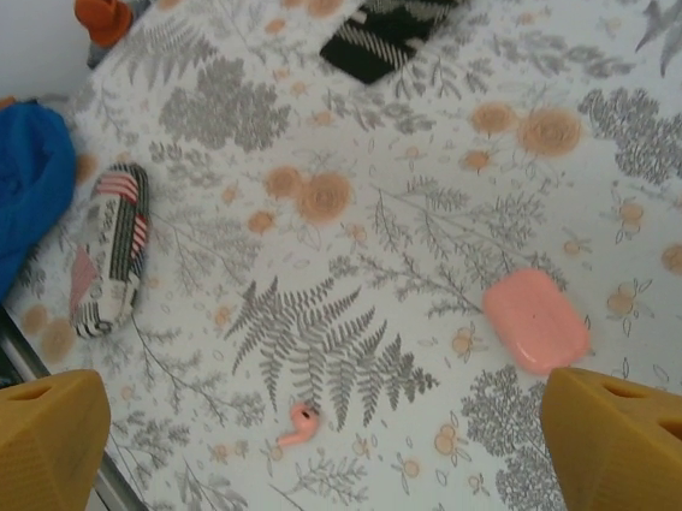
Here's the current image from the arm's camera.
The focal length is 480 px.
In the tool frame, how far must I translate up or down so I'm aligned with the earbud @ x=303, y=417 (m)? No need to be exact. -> Move 0.18 metres down.
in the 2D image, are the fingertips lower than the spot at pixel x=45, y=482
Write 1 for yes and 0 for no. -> 0.
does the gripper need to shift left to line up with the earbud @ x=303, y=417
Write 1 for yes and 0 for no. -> 1
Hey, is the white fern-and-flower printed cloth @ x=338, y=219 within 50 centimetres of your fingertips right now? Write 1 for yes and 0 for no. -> 1
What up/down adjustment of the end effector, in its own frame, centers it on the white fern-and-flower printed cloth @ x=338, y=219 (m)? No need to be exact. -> It's 0.09 metres down in the gripper's frame.
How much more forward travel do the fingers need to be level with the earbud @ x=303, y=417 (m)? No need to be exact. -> 0.15 metres from the fingertips.
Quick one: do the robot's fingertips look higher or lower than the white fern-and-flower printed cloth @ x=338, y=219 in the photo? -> In the photo, the robot's fingertips appear lower than the white fern-and-flower printed cloth @ x=338, y=219.
